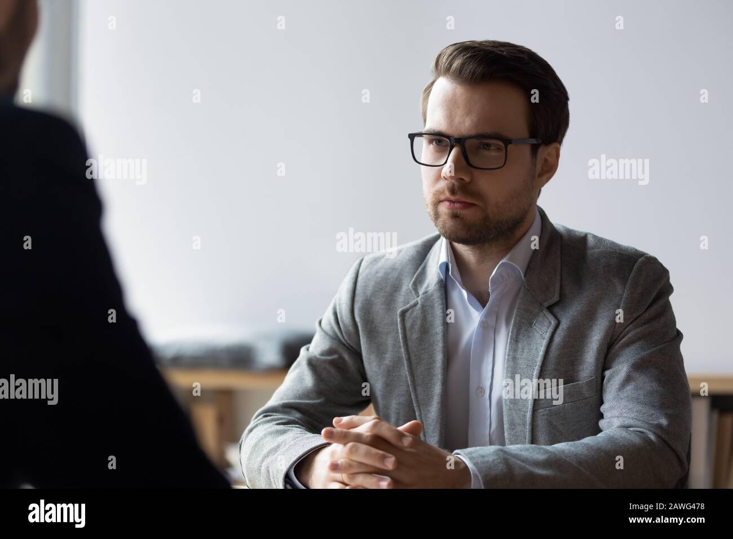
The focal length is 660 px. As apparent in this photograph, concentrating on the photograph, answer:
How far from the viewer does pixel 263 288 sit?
1941mm

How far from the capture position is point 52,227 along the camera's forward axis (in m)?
1.04

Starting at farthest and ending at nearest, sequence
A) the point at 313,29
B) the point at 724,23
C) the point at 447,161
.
the point at 313,29, the point at 724,23, the point at 447,161

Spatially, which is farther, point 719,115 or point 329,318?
point 719,115

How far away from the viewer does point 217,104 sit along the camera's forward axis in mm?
1954

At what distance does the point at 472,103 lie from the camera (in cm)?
115

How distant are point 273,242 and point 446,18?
30.2 inches

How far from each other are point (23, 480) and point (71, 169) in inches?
21.5

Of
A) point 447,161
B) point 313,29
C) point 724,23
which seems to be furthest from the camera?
point 313,29

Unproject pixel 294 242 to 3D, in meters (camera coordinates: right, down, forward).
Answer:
(-0.21, -0.08, 1.89)

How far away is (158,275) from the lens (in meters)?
2.02

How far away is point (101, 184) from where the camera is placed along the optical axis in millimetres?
1968

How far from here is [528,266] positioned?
1184 millimetres

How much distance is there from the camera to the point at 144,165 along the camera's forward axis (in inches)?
82.6

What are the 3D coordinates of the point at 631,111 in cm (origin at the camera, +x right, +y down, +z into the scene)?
(62, -37, 156)

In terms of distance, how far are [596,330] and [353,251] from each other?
90cm

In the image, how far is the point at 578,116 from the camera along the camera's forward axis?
1586 mm

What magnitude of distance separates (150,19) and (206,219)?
639 mm

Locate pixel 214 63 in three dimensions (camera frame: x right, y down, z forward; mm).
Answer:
(-450, -609, 1956)

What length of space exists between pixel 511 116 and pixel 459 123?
4.2 inches

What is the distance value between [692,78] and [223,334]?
4.58 feet

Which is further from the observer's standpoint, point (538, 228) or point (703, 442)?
point (703, 442)
